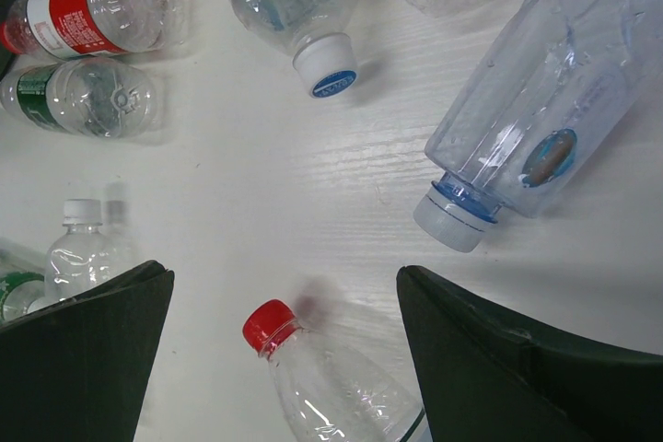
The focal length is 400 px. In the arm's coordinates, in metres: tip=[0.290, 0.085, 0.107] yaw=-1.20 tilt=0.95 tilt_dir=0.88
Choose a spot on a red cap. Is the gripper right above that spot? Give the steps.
Red cap: pixel (267, 331)
Spot straight below the gripper: (382, 238)
Gap right in the picture ≈ -0.052 m
Gap up in the picture ≈ -0.055 m
Picture right, in the arm's axes = (cos(yaw), sin(yaw)) = (cos(-1.20), sin(-1.20)) = (0.362, -0.932)
Picture up, in the arm's axes = (-sin(yaw), cos(yaw)) = (0.932, 0.362)
Move = gap right × picture right + gap up × picture up = -0.052 × (0.362, -0.932) + (-0.055) × (0.932, 0.362) = (-0.070, 0.029) m
Target = tip + move = (0.290, 0.085) + (-0.070, 0.029) = (0.220, 0.114) m
Length of the move = √((-0.070)² + 0.029²) = 0.076 m
Lined up (within 0.02 m)? 0.076 ≥ 0.02, so no
